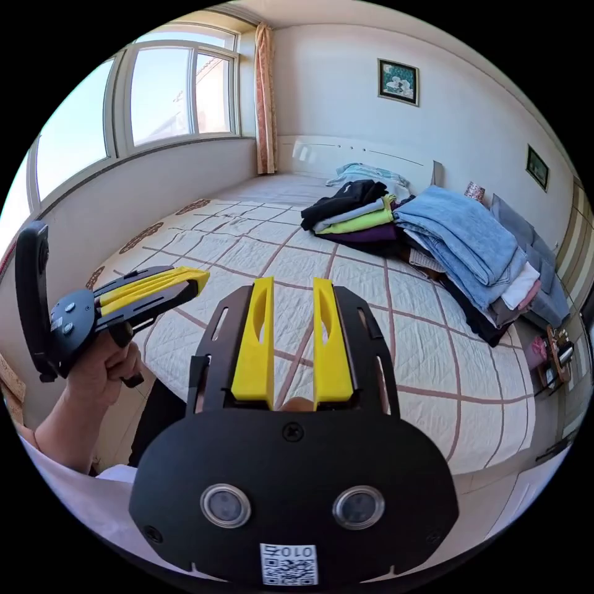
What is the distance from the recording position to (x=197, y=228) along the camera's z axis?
0.73m

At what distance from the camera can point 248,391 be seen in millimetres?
60

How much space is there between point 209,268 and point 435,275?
30.20 inches

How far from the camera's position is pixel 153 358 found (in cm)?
32.5

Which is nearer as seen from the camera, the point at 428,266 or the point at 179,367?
the point at 179,367

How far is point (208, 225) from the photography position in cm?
74.0

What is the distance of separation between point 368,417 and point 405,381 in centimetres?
32.1

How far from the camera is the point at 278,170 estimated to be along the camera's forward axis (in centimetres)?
175.3

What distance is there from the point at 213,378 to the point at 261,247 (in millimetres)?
585

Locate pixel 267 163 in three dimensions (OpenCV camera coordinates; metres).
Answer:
(-0.334, -1.529, 1.522)

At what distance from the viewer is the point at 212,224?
29.35 inches

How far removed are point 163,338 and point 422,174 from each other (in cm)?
240.9

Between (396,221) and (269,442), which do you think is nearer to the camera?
(269,442)

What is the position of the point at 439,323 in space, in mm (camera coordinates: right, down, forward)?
(384, 54, 377)

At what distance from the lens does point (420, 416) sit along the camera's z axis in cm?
23.5

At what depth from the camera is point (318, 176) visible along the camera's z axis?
168.9 centimetres

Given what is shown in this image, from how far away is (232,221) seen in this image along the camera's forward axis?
75.6 cm

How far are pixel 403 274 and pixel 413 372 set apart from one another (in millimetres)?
344

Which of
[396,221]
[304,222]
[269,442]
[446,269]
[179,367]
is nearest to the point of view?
[269,442]

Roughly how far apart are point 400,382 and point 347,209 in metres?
0.54

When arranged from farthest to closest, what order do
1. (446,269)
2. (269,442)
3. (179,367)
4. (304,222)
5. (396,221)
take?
(304,222), (396,221), (446,269), (179,367), (269,442)

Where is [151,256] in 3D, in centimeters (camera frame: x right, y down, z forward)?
(-63.1, -20.2, 57.3)
